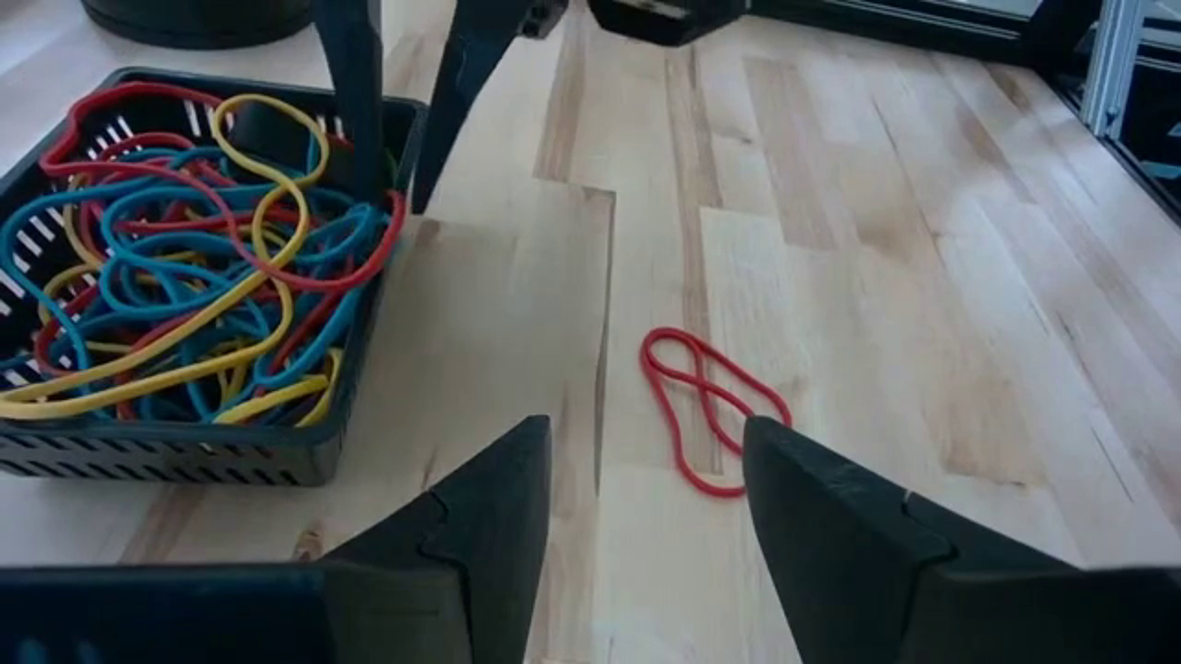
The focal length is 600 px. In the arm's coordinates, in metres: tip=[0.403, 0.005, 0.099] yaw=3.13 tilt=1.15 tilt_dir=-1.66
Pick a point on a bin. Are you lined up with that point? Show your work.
Bin: at (187, 277)
Spot straight below the gripper: (582, 620)
Gap right in the image ~ -0.120 m
Gap up in the image ~ 0.065 m
Image right, in the arm's axes = (cos(yaw), sin(yaw)) = (cos(3.13), sin(3.13)) = (-1.000, 0.012)
Image up, in the arm's axes = (-sin(yaw), cos(yaw)) = (-0.012, -1.000)
Move = gap right * image right + gap up * image up = -0.120 * (-1.000, 0.012) + 0.065 * (-0.012, -1.000) = (0.119, -0.066) m
New position = tip + move = (0.403, 0.005) + (0.119, -0.066) = (0.522, -0.061) m
Length of the move = sqrt(0.119**2 + (-0.066)**2) = 0.136 m
Lined up (within 0.02 m)? 0.136 >= 0.02, so no
